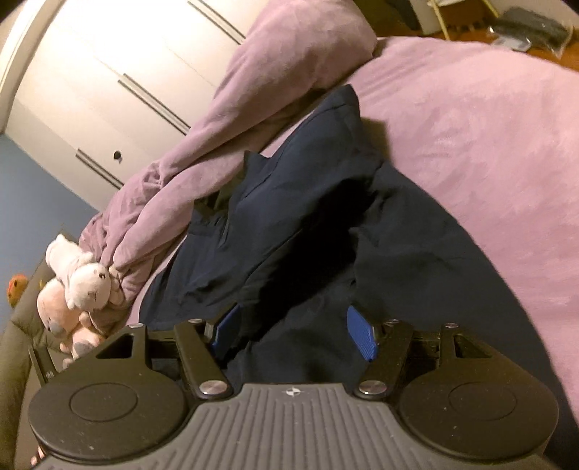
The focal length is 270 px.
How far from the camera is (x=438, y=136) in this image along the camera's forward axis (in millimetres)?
220

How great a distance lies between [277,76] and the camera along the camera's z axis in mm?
443

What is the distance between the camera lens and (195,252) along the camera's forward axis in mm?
440

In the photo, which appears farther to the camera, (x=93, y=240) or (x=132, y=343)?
(x=93, y=240)

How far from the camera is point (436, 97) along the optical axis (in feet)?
0.814

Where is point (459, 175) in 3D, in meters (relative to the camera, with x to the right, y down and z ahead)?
(0.132, -0.054, 0.182)

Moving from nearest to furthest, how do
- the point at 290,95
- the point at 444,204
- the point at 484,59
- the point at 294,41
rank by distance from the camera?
the point at 444,204 < the point at 484,59 < the point at 294,41 < the point at 290,95

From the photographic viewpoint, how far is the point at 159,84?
1.573 meters

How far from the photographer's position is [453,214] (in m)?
0.171

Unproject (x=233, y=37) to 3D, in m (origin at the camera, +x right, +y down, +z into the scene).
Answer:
(-0.419, -1.448, 1.467)

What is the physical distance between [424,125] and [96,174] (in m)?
2.548

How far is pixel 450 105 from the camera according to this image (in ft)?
0.741

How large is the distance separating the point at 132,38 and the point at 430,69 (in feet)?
6.892

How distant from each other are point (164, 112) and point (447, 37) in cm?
207.6

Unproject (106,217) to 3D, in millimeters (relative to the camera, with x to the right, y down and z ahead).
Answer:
(-881, -120, 1052)

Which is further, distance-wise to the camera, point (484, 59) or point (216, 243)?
point (216, 243)

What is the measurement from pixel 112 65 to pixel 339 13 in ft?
6.440

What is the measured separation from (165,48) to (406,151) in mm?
2028

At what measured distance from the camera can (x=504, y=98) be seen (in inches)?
6.83

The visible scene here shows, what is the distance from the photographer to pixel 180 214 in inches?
24.49

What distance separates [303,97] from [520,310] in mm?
534

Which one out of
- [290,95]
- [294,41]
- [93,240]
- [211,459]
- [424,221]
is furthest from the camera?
[93,240]

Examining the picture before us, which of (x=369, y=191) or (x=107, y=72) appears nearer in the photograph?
(x=369, y=191)
